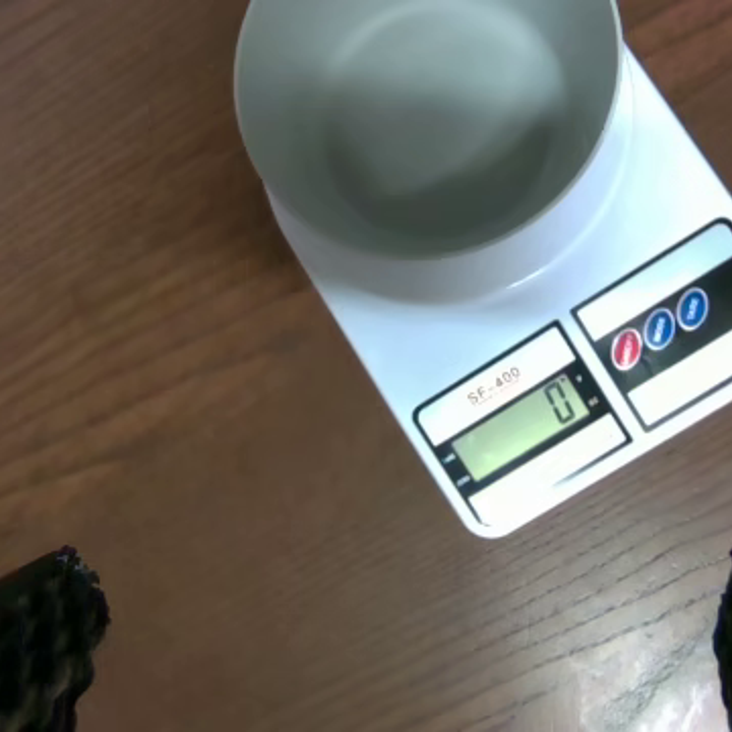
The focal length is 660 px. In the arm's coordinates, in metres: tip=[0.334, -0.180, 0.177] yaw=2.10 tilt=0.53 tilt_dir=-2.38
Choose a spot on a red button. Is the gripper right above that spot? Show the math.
Red button: pixel (627, 344)
Spot straight below the gripper: (467, 479)
Offset right in the image ≈ 0.061 m
Offset up in the image ≈ 0.052 m
Image right, in the arm's axes = (cos(yaw), sin(yaw)) = (cos(2.10), sin(2.10)) = (-0.505, 0.863)
Image up, in the arm's axes = (-sin(yaw), cos(yaw)) = (-0.863, -0.505)
Move = offset right × image right + offset up × image up = 0.061 × (-0.505, 0.863) + 0.052 × (-0.863, -0.505) = (-0.076, 0.026) m
New position = tip + move = (0.334, -0.180) + (-0.076, 0.026) = (0.258, -0.154) m
Length of the move = √((-0.076)² + 0.026²) = 0.080 m
Lined up (within 0.02 m)? 0.080 ≥ 0.02, so no
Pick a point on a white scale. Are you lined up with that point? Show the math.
White scale: pixel (556, 344)
Spot straight below the gripper: (467, 479)
Offset right in the image ≈ 0.034 m
Offset up in the image ≈ 0.052 m
Image right, in the arm's axes = (cos(yaw), sin(yaw)) = (cos(2.10), sin(2.10)) = (-0.505, 0.863)
Image up, in the arm's axes = (-sin(yaw), cos(yaw)) = (-0.863, -0.505)
Move = offset right × image right + offset up × image up = 0.034 × (-0.505, 0.863) + 0.052 × (-0.863, -0.505) = (-0.062, 0.003) m
New position = tip + move = (0.334, -0.180) + (-0.062, 0.003) = (0.272, -0.177) m
Length of the move = √((-0.062)² + 0.003²) = 0.062 m
Lined up (within 0.02 m)? 0.062 ≥ 0.02, so no
